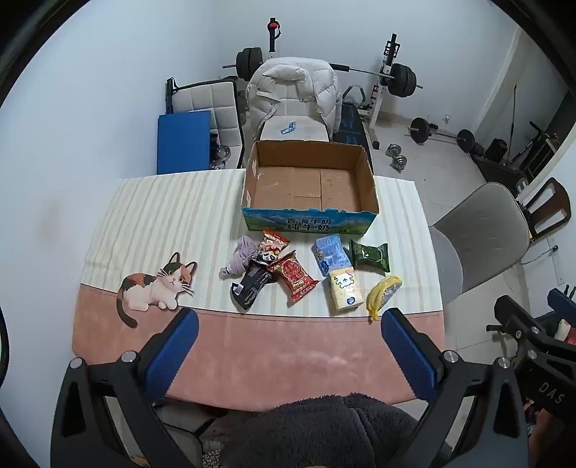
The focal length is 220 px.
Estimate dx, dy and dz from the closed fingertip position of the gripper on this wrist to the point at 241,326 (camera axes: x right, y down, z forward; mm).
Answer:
(-110, 158, 355)

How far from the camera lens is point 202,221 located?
610 millimetres

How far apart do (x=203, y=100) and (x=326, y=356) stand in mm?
1241

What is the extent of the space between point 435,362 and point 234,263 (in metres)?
0.494

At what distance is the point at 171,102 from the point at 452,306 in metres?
2.124

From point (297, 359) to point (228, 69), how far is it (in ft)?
7.050

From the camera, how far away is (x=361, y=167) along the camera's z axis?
607mm

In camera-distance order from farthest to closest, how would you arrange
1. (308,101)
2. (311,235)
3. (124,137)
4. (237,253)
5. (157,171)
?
(308,101) > (157,171) > (124,137) > (311,235) > (237,253)

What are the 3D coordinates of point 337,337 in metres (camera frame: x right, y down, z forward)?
(0.115, 0.218, 0.476)

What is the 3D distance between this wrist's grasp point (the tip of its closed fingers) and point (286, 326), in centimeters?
39.0

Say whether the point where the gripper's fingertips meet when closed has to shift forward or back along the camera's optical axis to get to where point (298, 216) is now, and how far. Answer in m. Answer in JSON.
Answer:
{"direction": "forward", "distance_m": 0.388}

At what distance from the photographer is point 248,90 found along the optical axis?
114.6cm

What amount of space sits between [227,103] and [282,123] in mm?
415

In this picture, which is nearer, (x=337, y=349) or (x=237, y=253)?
(x=337, y=349)

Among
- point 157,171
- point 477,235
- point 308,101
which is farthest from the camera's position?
point 308,101

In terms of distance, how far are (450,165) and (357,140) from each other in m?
1.181

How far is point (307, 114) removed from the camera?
1281 millimetres

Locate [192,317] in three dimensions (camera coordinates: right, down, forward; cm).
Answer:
(-5.2, 3.9, 10.7)

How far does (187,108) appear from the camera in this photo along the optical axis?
37.27 inches

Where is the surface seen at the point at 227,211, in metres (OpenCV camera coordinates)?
(-0.178, -0.095, 0.624)

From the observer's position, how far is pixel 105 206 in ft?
2.082

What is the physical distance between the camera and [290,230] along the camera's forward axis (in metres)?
0.582

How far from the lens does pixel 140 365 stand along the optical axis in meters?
0.064

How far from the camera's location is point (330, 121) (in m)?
1.266

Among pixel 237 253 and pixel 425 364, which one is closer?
pixel 425 364

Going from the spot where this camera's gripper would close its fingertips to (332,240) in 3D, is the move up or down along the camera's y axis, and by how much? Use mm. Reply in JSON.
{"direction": "up", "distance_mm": 43}

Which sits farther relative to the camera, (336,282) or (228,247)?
(228,247)
